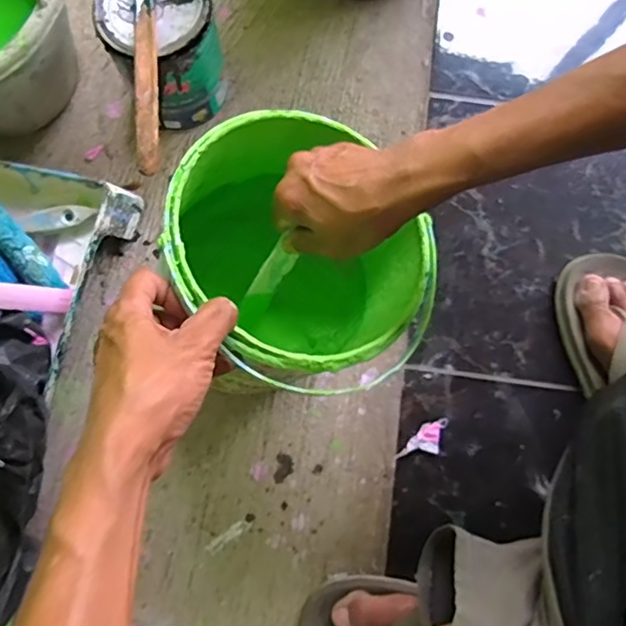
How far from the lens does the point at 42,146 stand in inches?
23.24

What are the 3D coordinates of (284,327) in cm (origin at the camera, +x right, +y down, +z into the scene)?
(-2.7, 1.2, 52.5)

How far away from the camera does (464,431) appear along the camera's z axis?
56.6cm

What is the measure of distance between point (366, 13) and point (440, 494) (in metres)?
0.526

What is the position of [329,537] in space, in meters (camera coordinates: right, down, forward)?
(0.015, 0.210, 0.546)

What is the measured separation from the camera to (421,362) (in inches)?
22.40

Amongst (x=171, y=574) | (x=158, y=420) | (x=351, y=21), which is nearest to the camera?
(x=158, y=420)

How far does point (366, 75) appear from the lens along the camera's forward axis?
61.9 centimetres

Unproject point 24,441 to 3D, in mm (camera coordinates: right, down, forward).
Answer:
(-208, 92, 403)

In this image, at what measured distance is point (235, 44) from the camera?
61.4cm

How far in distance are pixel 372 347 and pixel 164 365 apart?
0.481ft

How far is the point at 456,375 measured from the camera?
1.871ft

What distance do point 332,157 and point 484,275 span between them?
11.43 inches

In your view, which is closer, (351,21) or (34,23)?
(34,23)

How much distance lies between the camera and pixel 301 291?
517mm

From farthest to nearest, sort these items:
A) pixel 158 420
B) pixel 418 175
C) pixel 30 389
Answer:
pixel 30 389
pixel 418 175
pixel 158 420

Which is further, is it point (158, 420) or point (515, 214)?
point (515, 214)

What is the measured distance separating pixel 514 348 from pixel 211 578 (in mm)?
368

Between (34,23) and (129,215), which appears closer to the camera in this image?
(34,23)

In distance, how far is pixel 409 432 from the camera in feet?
1.846

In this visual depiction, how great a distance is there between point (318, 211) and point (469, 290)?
29.0cm

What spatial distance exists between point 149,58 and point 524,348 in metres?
0.448

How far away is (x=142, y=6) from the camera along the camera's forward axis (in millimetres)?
458
